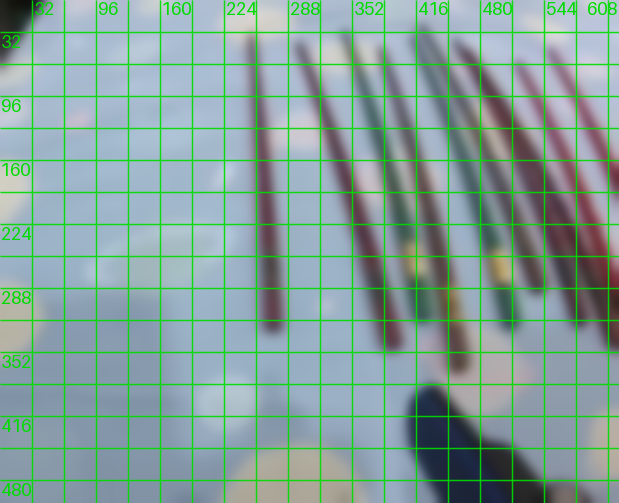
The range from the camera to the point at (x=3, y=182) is 26.5 centimetres.
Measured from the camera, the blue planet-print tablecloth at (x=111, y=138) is 28.8 centimetres away.
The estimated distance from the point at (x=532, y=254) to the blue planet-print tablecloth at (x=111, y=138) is 24.8 centimetres.
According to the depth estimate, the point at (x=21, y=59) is 35.0 centimetres from the camera.
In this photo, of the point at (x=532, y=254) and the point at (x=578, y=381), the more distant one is the point at (x=532, y=254).
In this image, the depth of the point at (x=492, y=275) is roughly 23.7 centimetres.
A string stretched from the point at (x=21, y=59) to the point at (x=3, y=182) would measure 15.5 centimetres.
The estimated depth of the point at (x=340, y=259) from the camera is 24.1 centimetres.
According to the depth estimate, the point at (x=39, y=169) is 27.2 centimetres from the camera.
